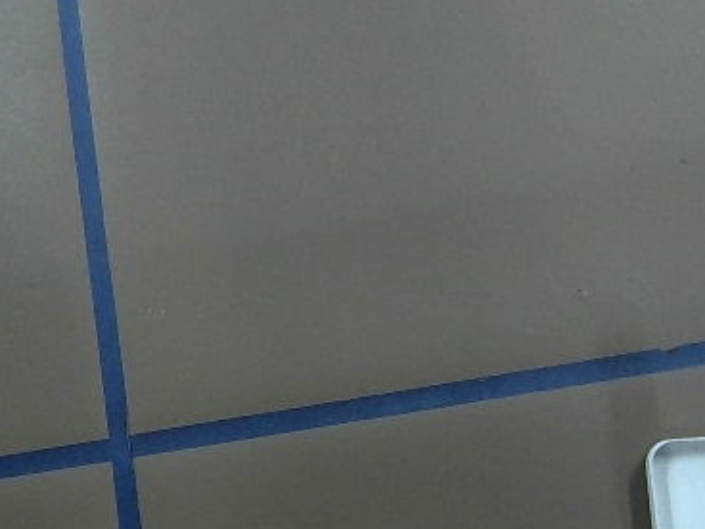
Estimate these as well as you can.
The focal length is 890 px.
- 3D distance between the spot at pixel [161, 79] and the spot at pixel [700, 315]: 25.9 cm
- the spot at pixel [12, 148] depth estimate: 41.6 cm
- distance from camera to the spot at pixel [161, 79]: 41.5 cm
